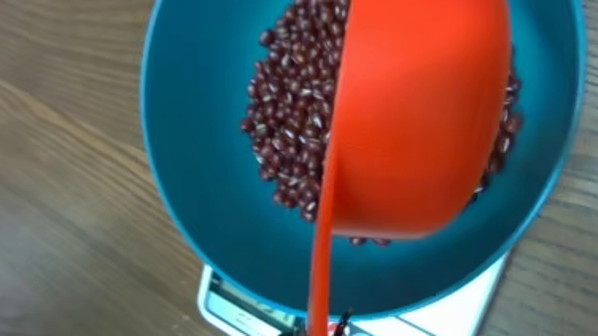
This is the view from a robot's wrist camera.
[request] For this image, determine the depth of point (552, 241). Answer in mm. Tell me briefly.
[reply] In camera coordinates, point (552, 241) has a depth of 232 millimetres.
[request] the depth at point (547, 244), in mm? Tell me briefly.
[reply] Point (547, 244) sits 233 millimetres from the camera.
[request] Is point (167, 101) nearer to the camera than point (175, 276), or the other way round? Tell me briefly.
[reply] Measured from the camera, the closer of point (175, 276) and point (167, 101) is point (167, 101).
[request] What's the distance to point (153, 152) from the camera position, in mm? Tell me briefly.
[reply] Point (153, 152) appears at a camera distance of 215 millimetres.
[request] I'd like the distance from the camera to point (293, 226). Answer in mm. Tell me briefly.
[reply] The distance between the lens and point (293, 226) is 235 millimetres.
